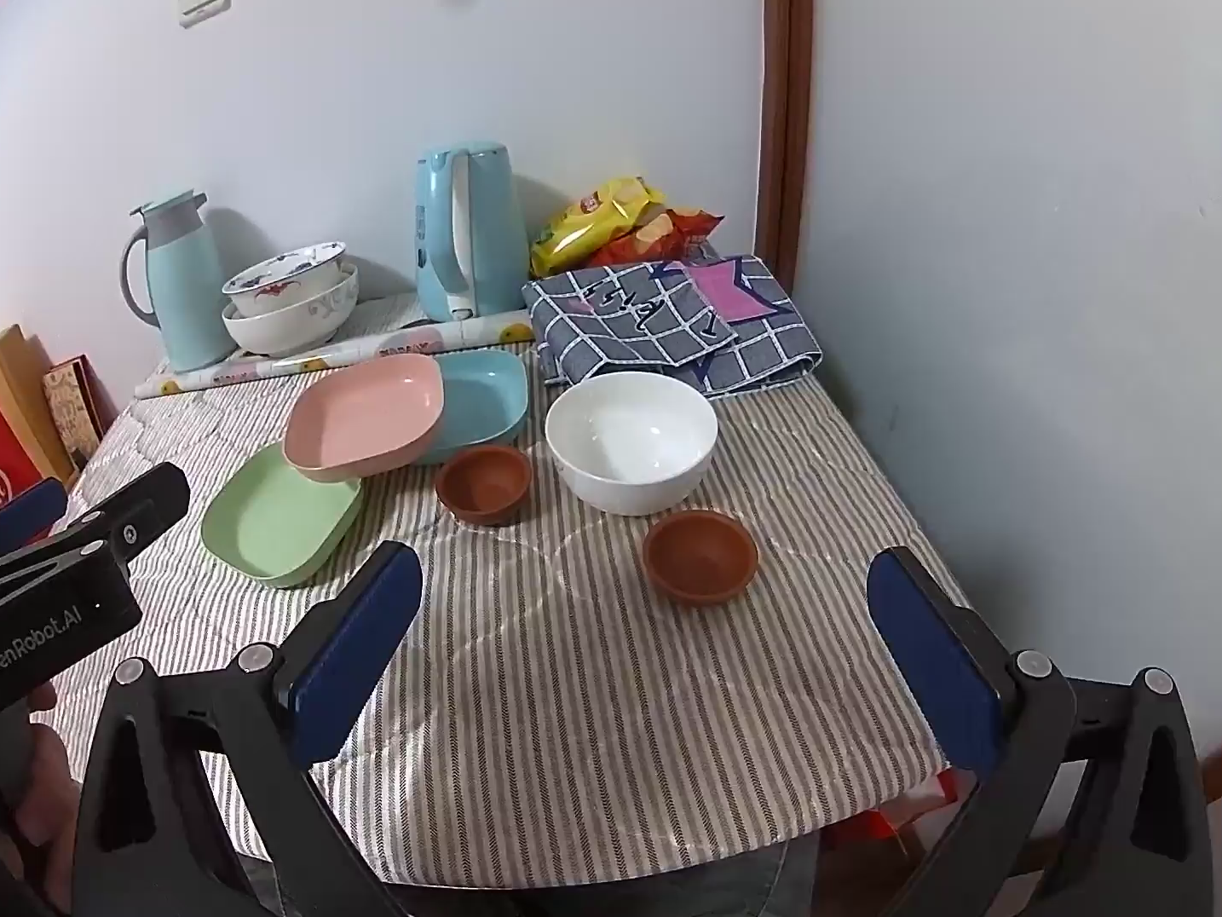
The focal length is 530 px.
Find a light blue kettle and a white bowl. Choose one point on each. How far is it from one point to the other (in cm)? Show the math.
Light blue kettle: pixel (471, 233), depth: about 53.7 cm
White bowl: pixel (632, 441), depth: about 41.1 cm
Gap in the image plane: about 28.0 cm
Depth gap = 53.7 - 41.1 = 12.6 cm
Distance = sqrt(gap in the image plane^2 + depth gap^2) = sqrt(28.0^2 + 12.6^2) = 30.7 cm
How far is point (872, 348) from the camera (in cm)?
60.2
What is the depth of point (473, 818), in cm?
19.8
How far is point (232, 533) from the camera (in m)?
0.329
